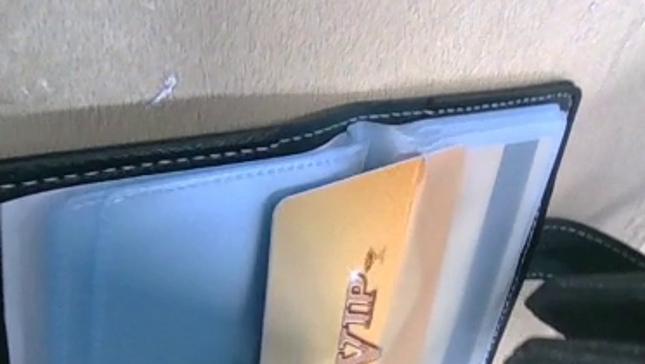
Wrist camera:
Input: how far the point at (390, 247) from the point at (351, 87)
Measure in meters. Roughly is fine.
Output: 0.03 m.
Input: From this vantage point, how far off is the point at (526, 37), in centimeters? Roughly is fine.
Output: 18 cm.
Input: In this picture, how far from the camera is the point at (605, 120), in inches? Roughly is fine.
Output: 9 in.
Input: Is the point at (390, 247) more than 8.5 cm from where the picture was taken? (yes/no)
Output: Yes.
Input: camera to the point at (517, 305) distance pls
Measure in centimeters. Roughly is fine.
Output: 23 cm.
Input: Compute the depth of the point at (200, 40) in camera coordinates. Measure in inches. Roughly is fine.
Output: 5 in.
